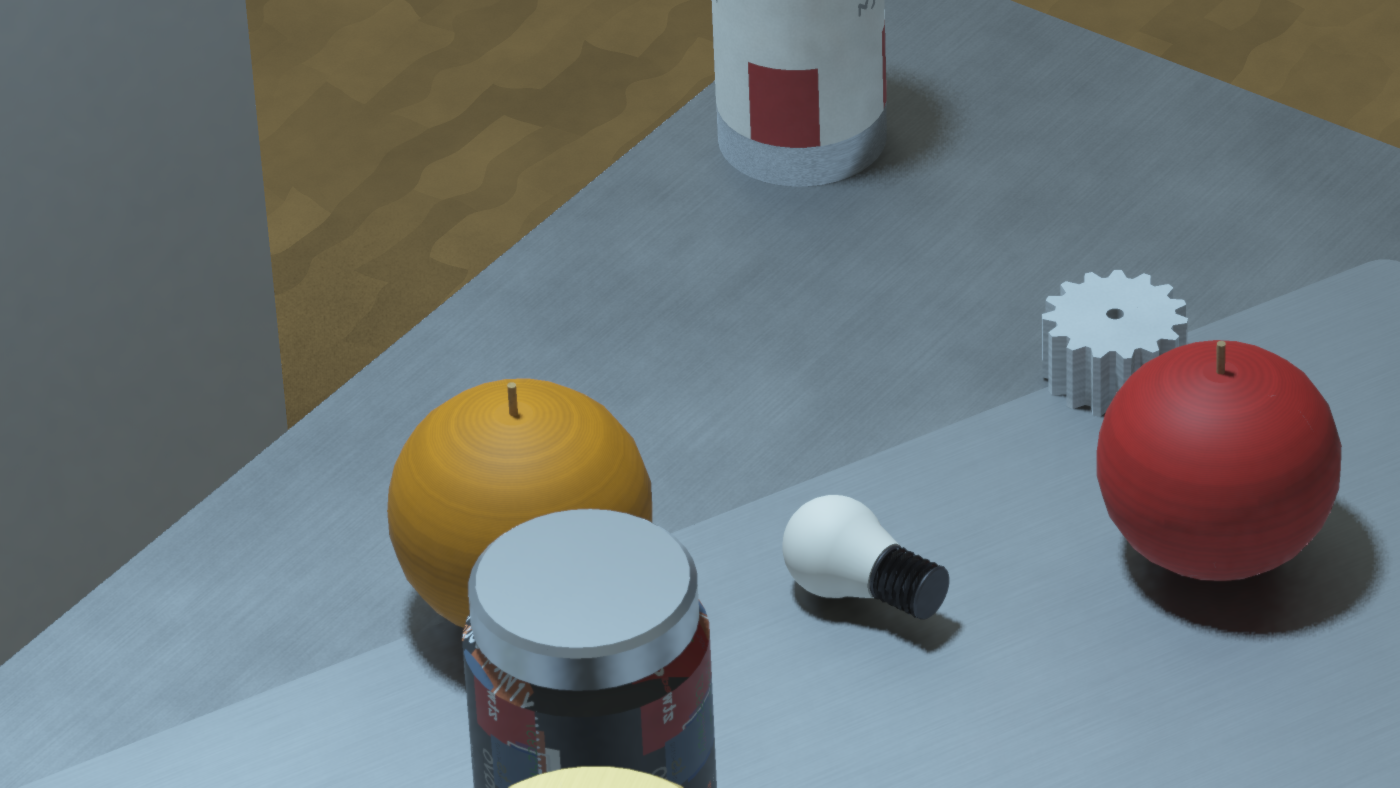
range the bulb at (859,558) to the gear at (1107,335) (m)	0.13
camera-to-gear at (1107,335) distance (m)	1.85
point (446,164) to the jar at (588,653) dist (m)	1.62
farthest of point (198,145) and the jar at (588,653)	point (198,145)
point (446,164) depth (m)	3.22
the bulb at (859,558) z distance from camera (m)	1.77
